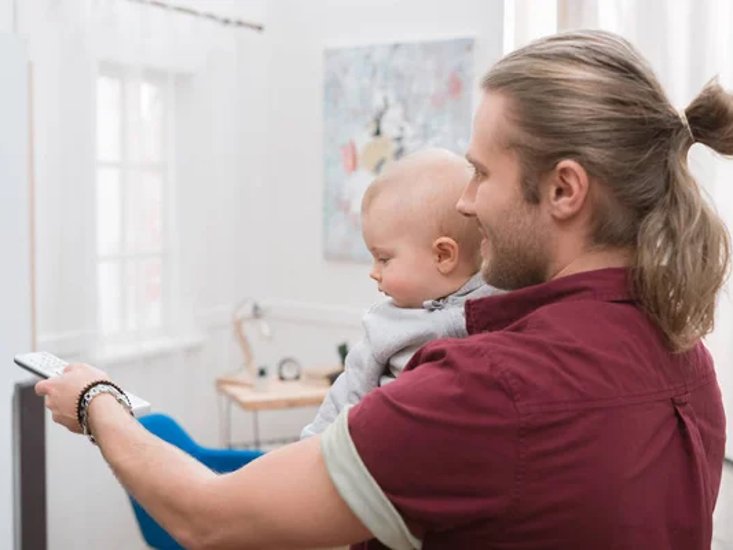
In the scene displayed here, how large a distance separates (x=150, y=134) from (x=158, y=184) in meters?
0.23

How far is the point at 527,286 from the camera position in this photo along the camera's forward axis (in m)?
1.07

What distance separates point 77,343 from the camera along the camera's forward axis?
11.0ft

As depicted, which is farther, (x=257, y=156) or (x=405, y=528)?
(x=257, y=156)

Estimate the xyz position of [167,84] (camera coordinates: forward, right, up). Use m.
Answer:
(3.86, -0.89, 0.85)

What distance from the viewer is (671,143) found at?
1031 millimetres

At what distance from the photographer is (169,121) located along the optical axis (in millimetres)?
3863

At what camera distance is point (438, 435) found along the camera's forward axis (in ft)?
2.87

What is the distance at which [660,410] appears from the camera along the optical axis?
0.96m

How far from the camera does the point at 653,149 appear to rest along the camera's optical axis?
101cm

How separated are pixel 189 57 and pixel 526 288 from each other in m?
3.13

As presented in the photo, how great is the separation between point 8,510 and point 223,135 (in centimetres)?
231

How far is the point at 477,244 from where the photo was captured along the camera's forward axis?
4.54ft

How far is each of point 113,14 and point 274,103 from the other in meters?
1.21

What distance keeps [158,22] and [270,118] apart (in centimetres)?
97

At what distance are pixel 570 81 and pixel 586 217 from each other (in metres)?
0.16

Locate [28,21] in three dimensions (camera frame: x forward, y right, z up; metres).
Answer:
(3.15, -1.23, 0.92)

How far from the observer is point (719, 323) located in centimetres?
198

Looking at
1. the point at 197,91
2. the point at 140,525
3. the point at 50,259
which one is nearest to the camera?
the point at 140,525

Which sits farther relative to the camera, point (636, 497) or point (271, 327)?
point (271, 327)

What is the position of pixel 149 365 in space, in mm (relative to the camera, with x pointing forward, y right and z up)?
(3765, -948, -393)

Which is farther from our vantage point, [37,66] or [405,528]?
[37,66]

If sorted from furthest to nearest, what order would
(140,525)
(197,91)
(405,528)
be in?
1. (197,91)
2. (140,525)
3. (405,528)
